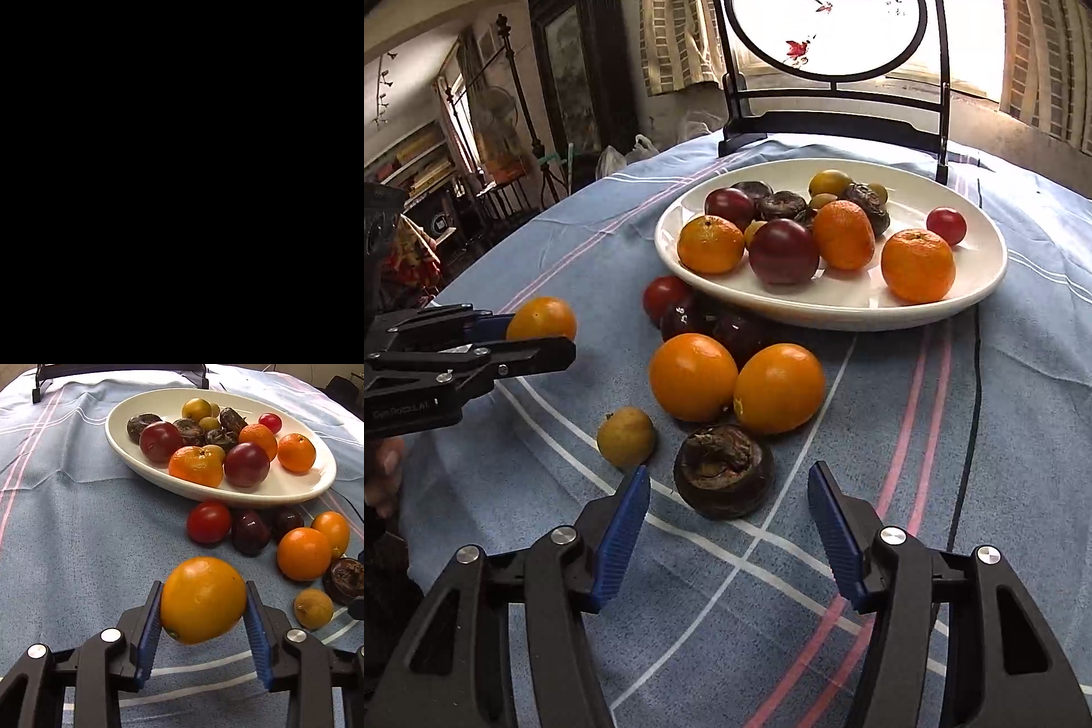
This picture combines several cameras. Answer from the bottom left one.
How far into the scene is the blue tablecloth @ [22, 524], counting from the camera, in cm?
Approx. 17.0cm
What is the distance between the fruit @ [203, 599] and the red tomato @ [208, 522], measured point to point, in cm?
Approx. 8.0cm
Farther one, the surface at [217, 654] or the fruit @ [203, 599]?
The surface at [217, 654]
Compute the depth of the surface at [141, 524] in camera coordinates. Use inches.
Approx. 7.3in
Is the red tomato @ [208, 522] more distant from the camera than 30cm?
No
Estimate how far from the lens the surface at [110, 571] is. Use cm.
Approx. 15.6cm
